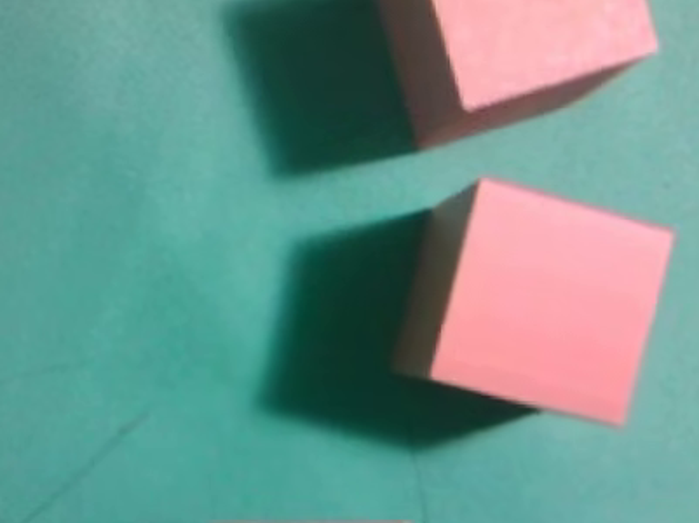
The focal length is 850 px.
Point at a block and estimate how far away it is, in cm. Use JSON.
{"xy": [532, 304], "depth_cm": 12.3}
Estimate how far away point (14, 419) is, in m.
0.145
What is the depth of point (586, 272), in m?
0.123
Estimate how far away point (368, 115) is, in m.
0.149
